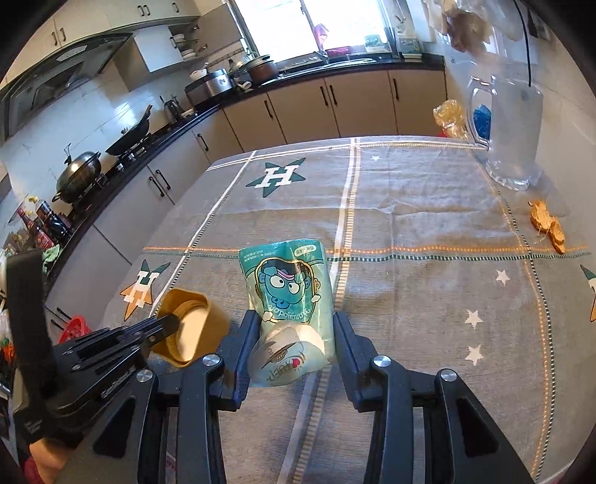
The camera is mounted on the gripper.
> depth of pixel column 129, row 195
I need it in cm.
Somewhere near 79.6 cm.
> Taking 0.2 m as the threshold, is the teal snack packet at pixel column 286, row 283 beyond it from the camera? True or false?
False
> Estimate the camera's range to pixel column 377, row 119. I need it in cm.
Around 110.1 cm.
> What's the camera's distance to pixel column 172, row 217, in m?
Pixel column 172, row 217 sits about 0.382 m away.
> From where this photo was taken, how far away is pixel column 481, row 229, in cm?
Approximately 17.9 cm.
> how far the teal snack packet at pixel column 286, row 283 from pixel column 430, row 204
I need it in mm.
Close to 202 mm.
